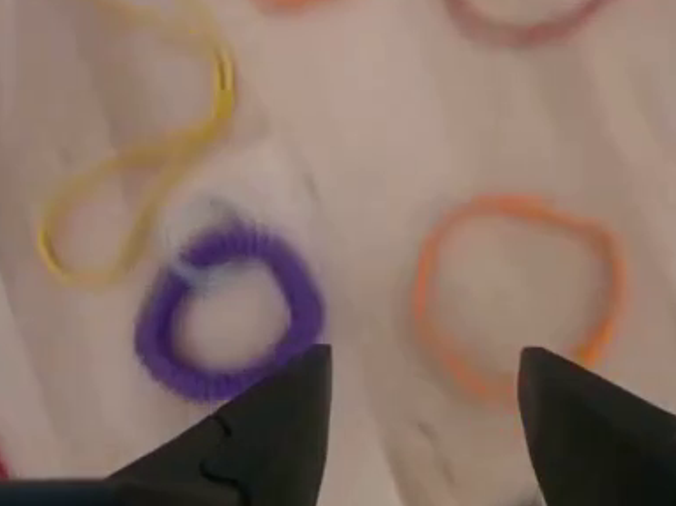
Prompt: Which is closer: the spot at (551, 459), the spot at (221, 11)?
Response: spot at (551, 459)

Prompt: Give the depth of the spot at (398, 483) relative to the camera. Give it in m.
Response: 0.158

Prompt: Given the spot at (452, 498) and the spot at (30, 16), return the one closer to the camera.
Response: spot at (452, 498)

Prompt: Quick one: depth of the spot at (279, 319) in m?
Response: 0.166

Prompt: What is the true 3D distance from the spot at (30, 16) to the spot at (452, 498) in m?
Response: 0.193

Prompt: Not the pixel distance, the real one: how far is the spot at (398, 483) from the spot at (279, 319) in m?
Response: 0.057

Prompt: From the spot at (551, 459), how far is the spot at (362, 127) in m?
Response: 0.110

